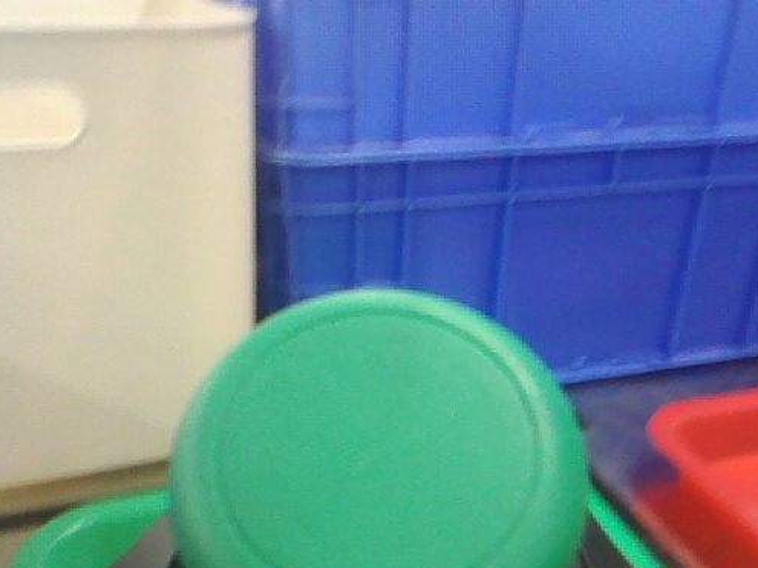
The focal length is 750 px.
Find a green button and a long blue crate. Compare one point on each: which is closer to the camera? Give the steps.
Green button: at (379, 478), depth ≈ 7.0 cm
Long blue crate: at (634, 256), depth ≈ 49.4 cm
Compare the depths: 7.0 < 49.4
Closer to the camera: green button
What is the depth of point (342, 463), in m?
0.070
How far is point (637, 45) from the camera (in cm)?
43.4
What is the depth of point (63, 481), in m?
0.412
